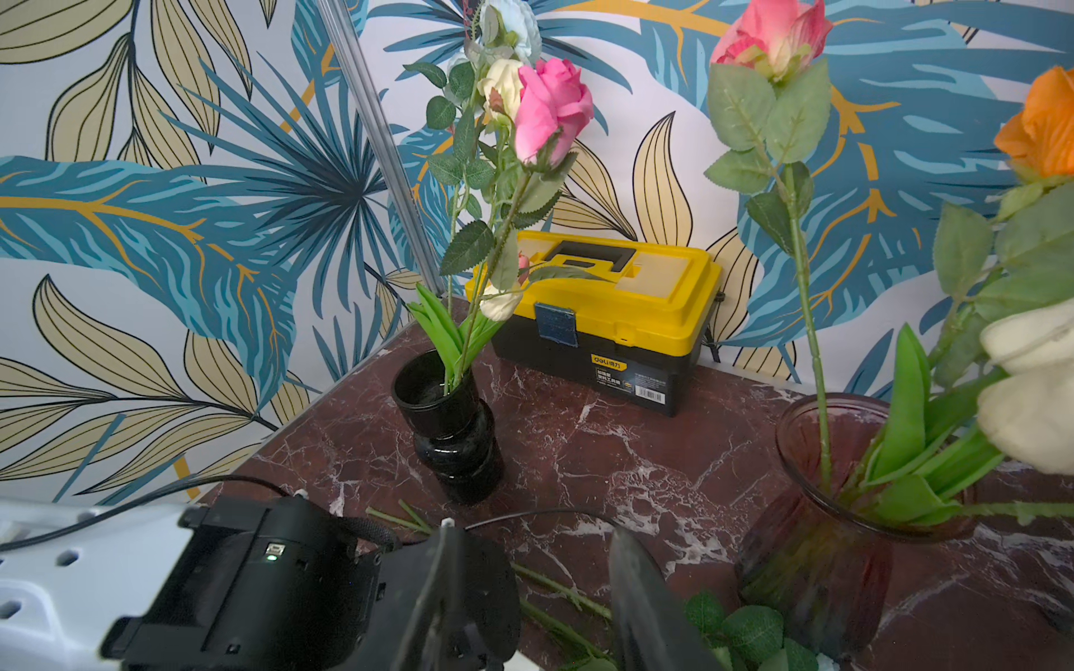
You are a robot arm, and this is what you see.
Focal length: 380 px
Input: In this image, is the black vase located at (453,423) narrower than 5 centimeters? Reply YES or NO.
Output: NO
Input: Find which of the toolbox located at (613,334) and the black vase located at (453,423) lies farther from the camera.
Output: the toolbox
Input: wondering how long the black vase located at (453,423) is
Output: 19.8 centimeters
